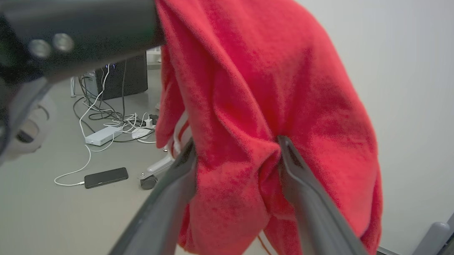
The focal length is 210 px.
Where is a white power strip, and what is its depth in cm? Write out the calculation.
Pixel: (103, 136)
Edge pixels: (88, 143), (121, 128)
Size in the image = sqrt((121 - 88)**2 + (143 - 128)**2) = 36 px
Actual size ~ 20.1 cm
Depth = focal length * actual size / size in the image = 210 * 20.1 / 36 = 117.2 cm
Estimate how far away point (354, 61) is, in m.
0.516
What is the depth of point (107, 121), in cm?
136.8
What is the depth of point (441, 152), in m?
0.482
